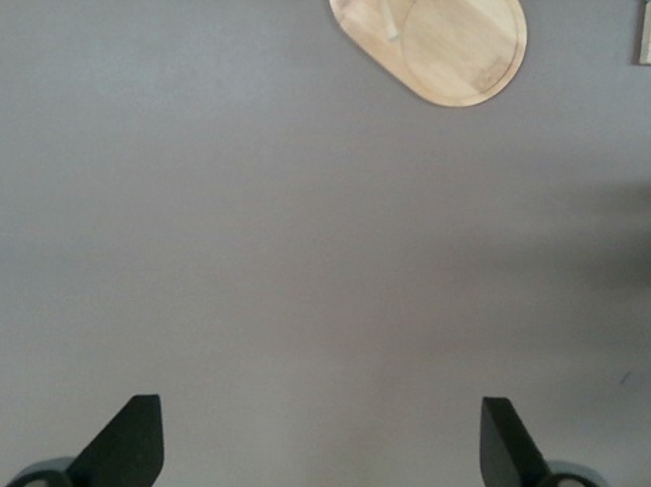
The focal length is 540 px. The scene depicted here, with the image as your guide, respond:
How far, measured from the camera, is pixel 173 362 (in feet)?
2.214

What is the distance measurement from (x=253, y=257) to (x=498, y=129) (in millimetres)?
309

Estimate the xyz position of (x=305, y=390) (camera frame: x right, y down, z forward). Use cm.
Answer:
(-2.4, 17.8, 66.9)

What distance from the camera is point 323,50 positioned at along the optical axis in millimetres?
568

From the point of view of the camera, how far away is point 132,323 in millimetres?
666

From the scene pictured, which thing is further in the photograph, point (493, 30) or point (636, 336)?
point (636, 336)

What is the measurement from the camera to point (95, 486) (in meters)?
0.120

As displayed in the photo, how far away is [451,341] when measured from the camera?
636 millimetres

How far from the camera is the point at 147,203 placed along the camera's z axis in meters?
0.627

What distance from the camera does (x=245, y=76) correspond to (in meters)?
0.581

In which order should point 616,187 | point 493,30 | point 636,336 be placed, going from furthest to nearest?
point 636,336 > point 616,187 > point 493,30

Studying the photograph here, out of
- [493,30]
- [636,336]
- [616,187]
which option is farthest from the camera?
[636,336]

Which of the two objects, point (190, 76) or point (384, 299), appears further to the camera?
point (384, 299)

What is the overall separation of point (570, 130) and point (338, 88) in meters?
0.254

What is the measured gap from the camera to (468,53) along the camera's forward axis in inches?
21.46

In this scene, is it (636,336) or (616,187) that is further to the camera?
(636,336)

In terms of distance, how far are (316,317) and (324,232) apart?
0.104 metres

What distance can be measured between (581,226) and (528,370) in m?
0.182

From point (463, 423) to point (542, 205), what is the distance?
28.3 cm

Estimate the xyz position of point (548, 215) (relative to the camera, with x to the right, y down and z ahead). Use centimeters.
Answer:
(24.8, -3.1, 58.9)

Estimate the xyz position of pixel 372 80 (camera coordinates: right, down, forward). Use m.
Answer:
(0.050, -0.175, 0.570)

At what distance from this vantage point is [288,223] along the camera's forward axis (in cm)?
61.8

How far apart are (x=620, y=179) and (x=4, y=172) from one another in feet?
2.272
